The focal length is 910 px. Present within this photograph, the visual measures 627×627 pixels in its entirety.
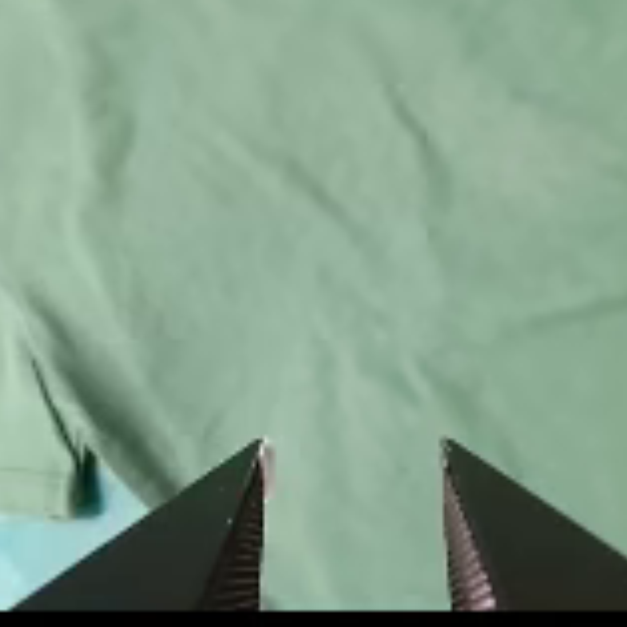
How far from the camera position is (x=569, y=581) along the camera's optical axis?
109mm

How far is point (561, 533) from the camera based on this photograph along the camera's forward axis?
0.407 ft

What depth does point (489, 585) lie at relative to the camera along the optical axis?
0.126 metres

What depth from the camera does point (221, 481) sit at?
0.146 meters

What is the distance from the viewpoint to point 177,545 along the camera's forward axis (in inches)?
4.80

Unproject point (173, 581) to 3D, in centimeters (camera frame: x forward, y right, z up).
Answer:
(11.3, -1.7, -3.3)

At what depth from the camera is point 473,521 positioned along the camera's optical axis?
133 mm

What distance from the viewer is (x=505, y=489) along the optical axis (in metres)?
0.141

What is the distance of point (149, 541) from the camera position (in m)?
0.123

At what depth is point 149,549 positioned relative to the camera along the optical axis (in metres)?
0.120
